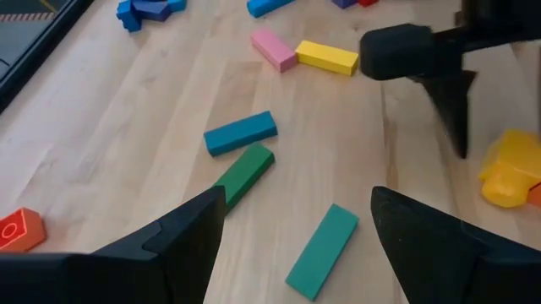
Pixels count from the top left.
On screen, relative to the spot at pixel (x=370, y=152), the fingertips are lower.
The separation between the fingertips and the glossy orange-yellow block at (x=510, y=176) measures 7.6 inches.
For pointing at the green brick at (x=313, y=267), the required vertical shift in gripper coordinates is down.
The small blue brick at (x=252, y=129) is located 6.9 inches from the end effector's fingertips.
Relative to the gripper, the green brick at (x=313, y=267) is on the right.
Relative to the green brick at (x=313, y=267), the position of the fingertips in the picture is higher.
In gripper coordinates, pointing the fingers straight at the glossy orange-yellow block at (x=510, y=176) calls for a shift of 6.6 inches right and 1.2 inches down.
